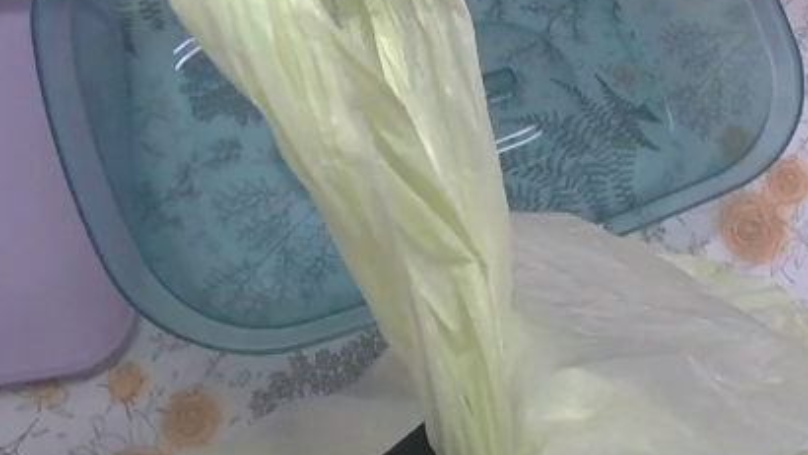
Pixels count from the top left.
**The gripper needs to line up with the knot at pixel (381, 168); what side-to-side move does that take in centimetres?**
1.3 cm to the left.

